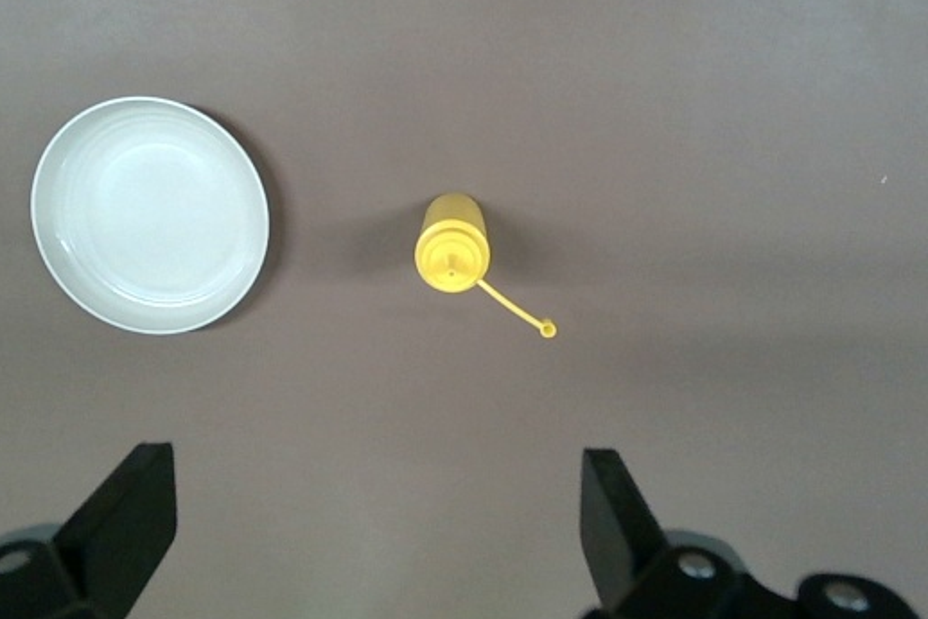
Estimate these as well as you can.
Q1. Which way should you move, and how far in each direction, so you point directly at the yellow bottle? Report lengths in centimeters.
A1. 2.7 to the right; 0.1 up

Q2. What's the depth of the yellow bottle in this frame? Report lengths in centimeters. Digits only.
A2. 43.8

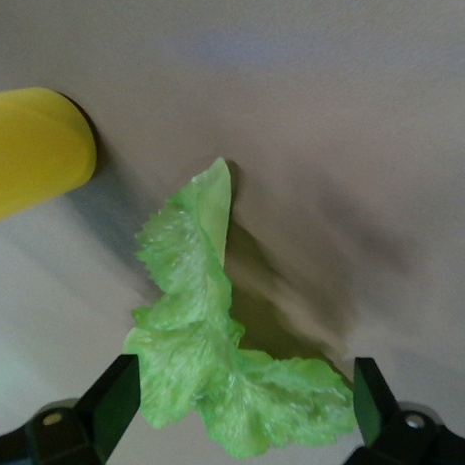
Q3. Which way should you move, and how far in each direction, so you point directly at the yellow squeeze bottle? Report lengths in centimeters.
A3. 8.5 to the left; 9.3 up

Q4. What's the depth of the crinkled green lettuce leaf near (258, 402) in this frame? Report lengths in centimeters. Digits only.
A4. 19.7

